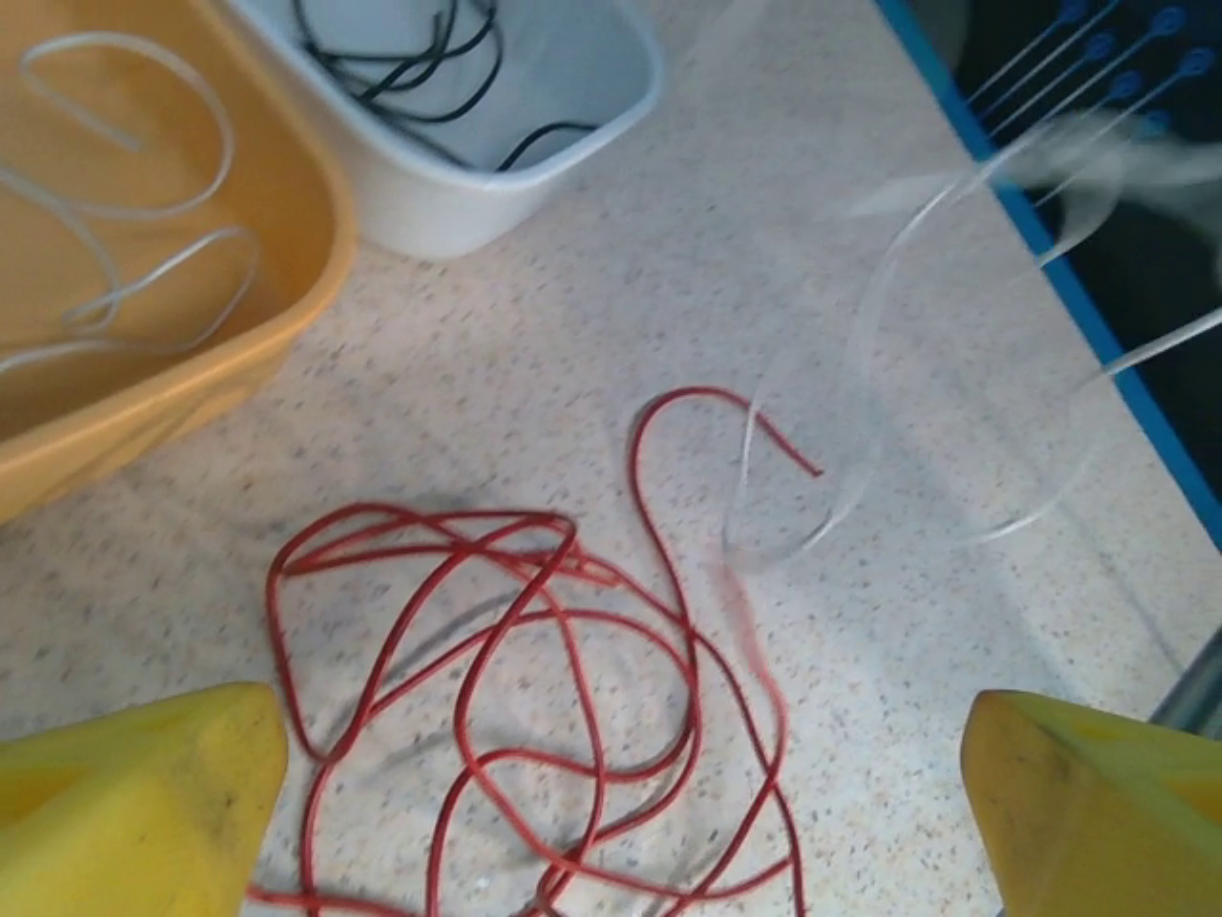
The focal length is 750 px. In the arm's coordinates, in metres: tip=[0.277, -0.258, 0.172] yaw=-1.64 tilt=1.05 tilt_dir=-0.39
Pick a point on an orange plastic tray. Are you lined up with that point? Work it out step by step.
Orange plastic tray: pixel (79, 415)
Spot straight below the gripper: (358, 796)
Gap right in the image ≈ -0.086 m
Gap up in the image ≈ 0.069 m
Image right, in the arm's axes = (cos(yaw), sin(yaw)) = (cos(-1.64), sin(-1.64)) = (-0.069, -0.998)
Image up, in the arm's axes = (-sin(yaw), cos(yaw)) = (0.998, -0.069)
Move = gap right · image right + gap up · image up = -0.086 · (-0.069, -0.998) + 0.069 · (0.998, -0.069) = (0.075, 0.081) m
Goal = tip + move = (0.277, -0.258) + (0.075, 0.081) = (0.352, -0.177) m
Distance to move = √(0.075² + 0.081²) = 0.110 m
Lined up (within 0.02 m)? 0.110 ≥ 0.02, so no
